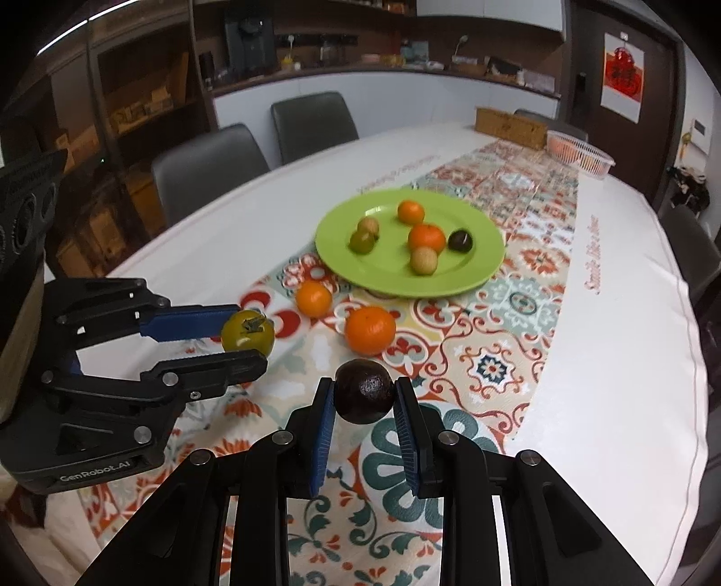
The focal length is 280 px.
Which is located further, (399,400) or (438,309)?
(438,309)

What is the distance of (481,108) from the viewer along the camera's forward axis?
725mm

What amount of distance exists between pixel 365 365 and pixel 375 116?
1.570 m

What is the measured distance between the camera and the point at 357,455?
0.563ft

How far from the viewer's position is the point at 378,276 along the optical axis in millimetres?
265

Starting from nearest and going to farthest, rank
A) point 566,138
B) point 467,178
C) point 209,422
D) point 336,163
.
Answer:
point 209,422, point 467,178, point 336,163, point 566,138

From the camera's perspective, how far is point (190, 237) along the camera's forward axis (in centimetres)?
38.6

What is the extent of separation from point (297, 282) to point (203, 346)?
0.119 meters

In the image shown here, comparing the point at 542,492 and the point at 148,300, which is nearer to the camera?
the point at 542,492

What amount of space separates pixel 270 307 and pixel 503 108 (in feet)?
6.397

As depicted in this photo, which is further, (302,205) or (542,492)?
(302,205)

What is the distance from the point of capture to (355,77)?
1023mm

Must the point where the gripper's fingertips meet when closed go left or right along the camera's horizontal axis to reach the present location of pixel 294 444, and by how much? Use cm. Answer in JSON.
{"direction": "left", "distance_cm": 2.3}

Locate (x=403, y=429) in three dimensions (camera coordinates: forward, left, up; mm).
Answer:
(95, -14, -44)

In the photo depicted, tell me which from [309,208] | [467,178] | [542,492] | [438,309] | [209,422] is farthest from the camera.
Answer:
[467,178]

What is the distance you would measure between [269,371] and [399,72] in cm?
176.1

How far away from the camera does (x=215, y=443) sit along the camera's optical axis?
175mm

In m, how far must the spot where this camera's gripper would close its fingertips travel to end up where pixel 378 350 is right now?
0.080

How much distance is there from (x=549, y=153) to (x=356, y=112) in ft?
3.117

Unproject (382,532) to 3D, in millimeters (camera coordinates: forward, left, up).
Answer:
(134, -11, -140)

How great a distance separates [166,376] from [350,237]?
10.44 inches

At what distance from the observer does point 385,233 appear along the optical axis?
33.1 centimetres

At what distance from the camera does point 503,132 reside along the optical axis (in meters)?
0.725

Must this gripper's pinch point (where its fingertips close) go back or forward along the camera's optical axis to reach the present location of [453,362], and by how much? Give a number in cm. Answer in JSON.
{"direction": "forward", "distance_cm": 8.6}

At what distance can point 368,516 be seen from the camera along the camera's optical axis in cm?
14.2

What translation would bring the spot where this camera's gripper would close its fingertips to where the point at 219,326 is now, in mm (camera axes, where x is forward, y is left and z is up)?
(7, 80, 28)

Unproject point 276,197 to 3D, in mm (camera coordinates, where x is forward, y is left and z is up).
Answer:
(446, 157, 200)
